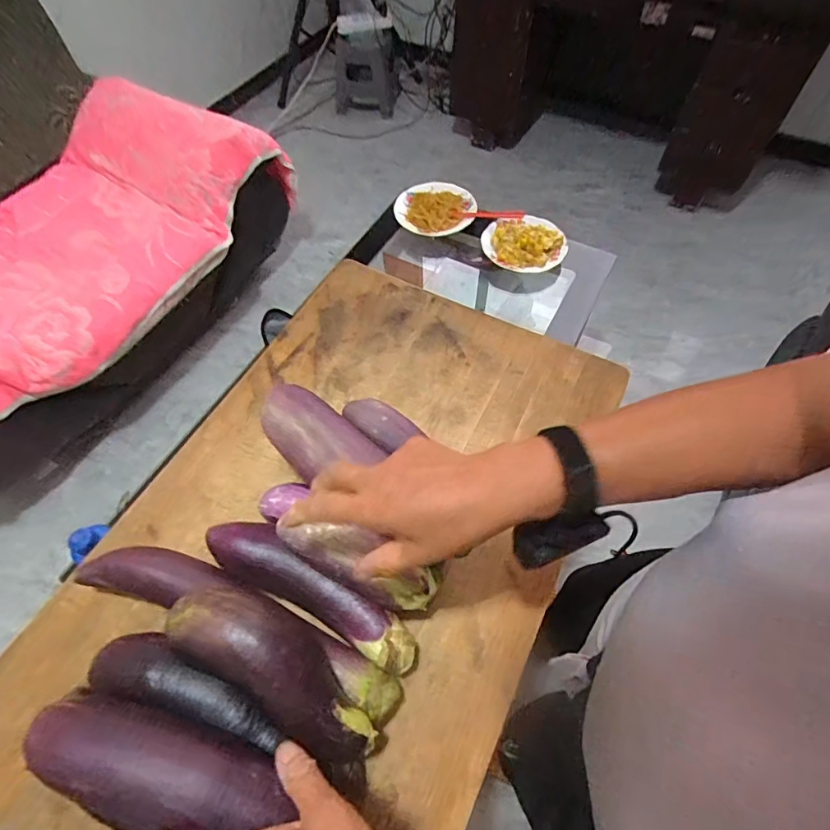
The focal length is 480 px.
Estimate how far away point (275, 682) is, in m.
0.346
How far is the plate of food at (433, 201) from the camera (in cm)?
121.7
